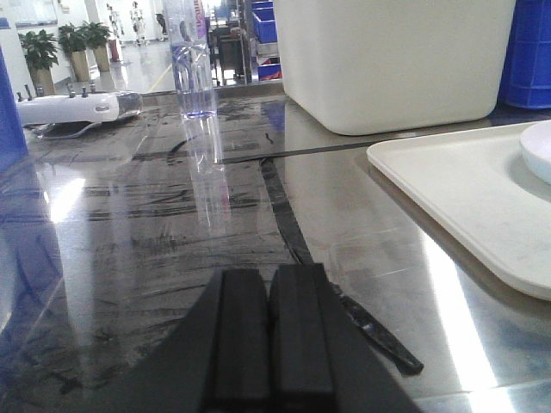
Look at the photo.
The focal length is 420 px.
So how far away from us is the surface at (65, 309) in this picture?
26 cm
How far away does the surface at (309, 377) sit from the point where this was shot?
7 cm
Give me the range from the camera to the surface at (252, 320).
9 cm
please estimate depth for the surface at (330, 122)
53 cm
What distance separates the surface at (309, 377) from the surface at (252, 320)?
2 cm
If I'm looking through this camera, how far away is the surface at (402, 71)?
49 cm
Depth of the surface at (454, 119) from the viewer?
52 cm
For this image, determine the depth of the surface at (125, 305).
25 cm
